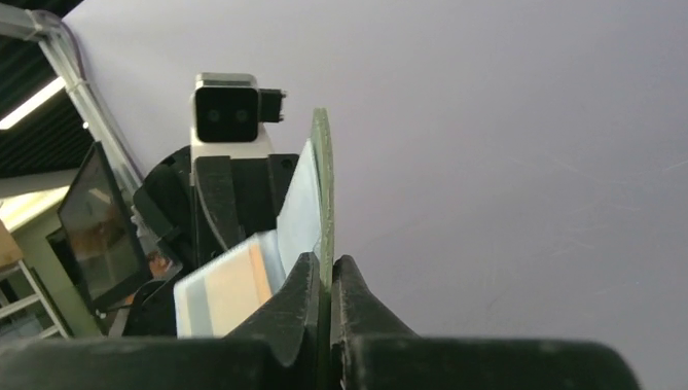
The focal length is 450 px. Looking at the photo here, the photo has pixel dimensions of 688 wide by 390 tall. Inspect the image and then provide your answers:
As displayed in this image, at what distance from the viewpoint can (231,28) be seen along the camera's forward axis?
654 mm

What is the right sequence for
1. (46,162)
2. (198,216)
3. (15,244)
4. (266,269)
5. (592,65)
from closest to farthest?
1. (266,269)
2. (198,216)
3. (592,65)
4. (15,244)
5. (46,162)

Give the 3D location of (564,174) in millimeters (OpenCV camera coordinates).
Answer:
(295, -27, 602)

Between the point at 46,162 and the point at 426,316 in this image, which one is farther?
the point at 46,162

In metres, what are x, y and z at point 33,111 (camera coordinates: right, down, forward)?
(-2.429, -0.651, 3.415)

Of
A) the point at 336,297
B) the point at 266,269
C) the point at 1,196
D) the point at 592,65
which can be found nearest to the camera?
the point at 336,297

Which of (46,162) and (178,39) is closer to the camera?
(178,39)

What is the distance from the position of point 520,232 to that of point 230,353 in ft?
2.125

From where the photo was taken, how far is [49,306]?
3711 millimetres

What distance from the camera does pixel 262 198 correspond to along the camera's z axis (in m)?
0.277

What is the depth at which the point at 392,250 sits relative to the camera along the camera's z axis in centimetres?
67.0

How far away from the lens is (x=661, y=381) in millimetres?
625

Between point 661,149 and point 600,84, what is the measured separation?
0.375 ft

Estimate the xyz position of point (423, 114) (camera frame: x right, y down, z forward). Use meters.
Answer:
(0.110, -0.111, 0.625)

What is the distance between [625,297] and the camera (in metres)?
0.615

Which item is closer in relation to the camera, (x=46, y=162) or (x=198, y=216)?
(x=198, y=216)

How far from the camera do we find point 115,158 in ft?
2.307

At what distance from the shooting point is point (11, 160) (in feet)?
12.764

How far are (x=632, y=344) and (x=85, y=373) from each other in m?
0.756

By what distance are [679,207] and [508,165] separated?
22.0cm

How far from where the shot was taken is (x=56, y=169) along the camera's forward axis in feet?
14.604

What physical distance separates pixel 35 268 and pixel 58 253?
0.265 m

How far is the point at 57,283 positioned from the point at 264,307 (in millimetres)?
4824
